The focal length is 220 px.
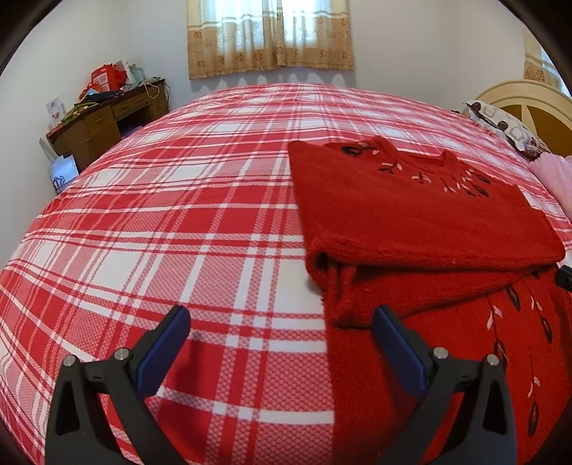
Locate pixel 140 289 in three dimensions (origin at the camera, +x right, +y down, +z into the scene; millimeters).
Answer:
(-103, 34, 137)

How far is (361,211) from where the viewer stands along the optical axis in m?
0.150

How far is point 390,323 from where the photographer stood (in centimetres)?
8.6

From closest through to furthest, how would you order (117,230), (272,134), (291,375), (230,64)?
(291,375)
(117,230)
(272,134)
(230,64)

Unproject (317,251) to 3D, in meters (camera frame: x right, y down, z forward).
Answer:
(0.022, 0.005, 0.125)

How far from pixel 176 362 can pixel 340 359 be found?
91 millimetres

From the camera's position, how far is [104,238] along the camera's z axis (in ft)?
0.577

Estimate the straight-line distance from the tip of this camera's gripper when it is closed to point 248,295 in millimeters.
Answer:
20

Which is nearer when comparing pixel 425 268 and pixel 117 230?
pixel 425 268

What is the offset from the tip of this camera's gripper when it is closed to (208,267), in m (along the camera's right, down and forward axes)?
(-0.050, -0.018, 0.020)

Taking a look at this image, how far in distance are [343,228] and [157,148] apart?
1.171ft

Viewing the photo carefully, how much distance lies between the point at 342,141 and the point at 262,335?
29.1cm

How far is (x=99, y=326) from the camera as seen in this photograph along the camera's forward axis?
11.2 cm

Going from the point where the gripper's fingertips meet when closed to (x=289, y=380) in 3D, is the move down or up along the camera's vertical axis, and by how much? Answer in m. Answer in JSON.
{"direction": "down", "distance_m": 0.036}

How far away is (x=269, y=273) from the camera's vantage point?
14.6cm

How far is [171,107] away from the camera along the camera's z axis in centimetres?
176.4

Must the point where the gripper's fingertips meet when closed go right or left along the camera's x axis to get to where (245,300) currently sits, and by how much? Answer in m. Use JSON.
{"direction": "left", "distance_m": 0.021}

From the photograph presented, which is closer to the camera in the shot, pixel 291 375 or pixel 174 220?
pixel 291 375

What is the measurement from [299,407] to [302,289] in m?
0.072

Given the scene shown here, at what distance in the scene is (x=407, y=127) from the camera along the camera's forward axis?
1.271ft

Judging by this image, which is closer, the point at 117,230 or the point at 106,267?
the point at 106,267

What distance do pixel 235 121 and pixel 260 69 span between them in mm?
1625

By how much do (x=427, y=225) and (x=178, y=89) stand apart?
2.416m

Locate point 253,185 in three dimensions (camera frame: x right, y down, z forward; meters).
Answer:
(-0.027, -0.062, 0.224)

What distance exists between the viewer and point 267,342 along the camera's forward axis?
11.3 cm

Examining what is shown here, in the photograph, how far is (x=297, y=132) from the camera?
32.6cm

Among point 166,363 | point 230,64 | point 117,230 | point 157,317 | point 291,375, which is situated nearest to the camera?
point 166,363
